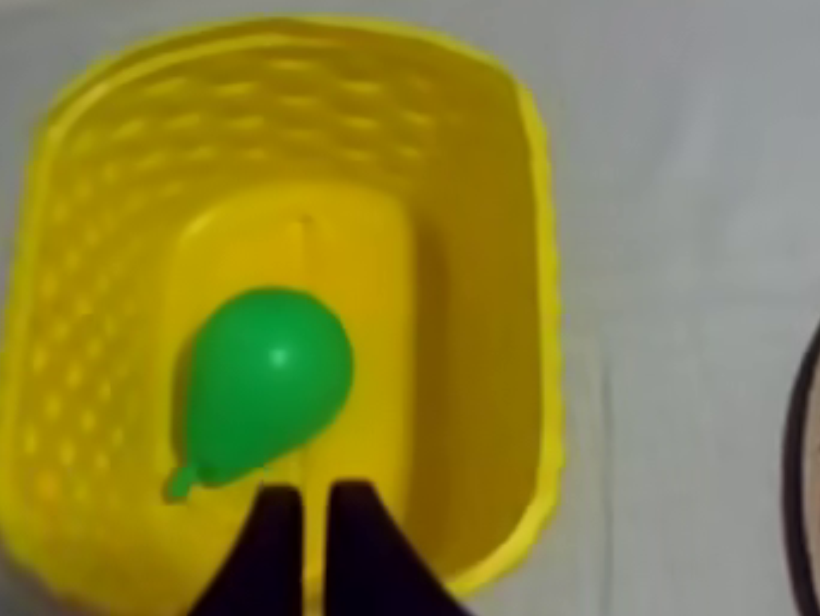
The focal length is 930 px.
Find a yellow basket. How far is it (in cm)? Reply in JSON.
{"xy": [305, 152], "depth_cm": 43.1}
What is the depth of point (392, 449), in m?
0.406
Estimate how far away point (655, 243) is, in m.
0.434
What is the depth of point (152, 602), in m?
0.318
